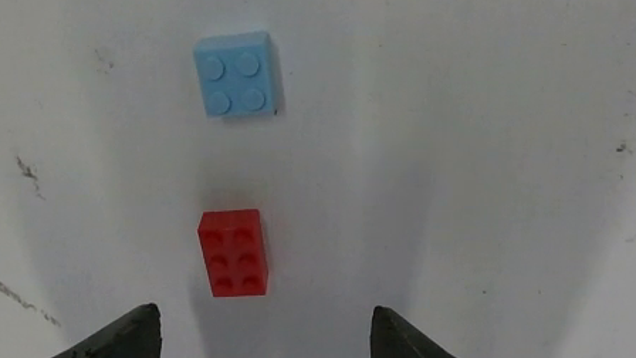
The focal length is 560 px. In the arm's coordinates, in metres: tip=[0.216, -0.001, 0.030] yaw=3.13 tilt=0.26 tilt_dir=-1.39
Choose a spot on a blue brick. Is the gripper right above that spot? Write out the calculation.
Blue brick: pixel (232, 63)
Spot straight below the gripper: (267, 281)
Offset right in the picture ~ -0.007 m
Offset up in the picture ~ 0.063 m
Picture right, in the arm's axes = (cos(yaw), sin(yaw)) = (cos(3.13), sin(3.13)) = (-1.000, 0.012)
Picture up, in the arm's axes = (-sin(yaw), cos(yaw)) = (-0.012, -1.000)
Move = offset right * picture right + offset up * picture up = -0.007 * (-1.000, 0.012) + 0.063 * (-0.012, -1.000) = (0.006, -0.063) m
Goal = tip + move = (0.216, -0.001) + (0.006, -0.063) = (0.222, -0.064) m
Length of the move = sqrt(0.006**2 + (-0.063)**2) = 0.063 m
Lined up (within 0.02 m)? 0.063 >= 0.02, so no
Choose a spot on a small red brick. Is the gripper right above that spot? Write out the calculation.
Small red brick: pixel (232, 240)
Spot straight below the gripper: (267, 281)
Offset right in the picture ~ -0.009 m
Offset up in the picture ~ 0.015 m
Picture right, in the arm's axes = (cos(yaw), sin(yaw)) = (cos(3.13), sin(3.13)) = (-1.000, 0.012)
Picture up, in the arm's axes = (-sin(yaw), cos(yaw)) = (-0.012, -1.000)
Move = offset right * picture right + offset up * picture up = -0.009 * (-1.000, 0.012) + 0.015 * (-0.012, -1.000) = (0.009, -0.015) m
Goal = tip + move = (0.216, -0.001) + (0.009, -0.015) = (0.225, -0.016) m
Length of the move = sqrt(0.009**2 + (-0.015)**2) = 0.017 m
Lined up (within 0.02 m)? 0.017 < 0.02, so yes
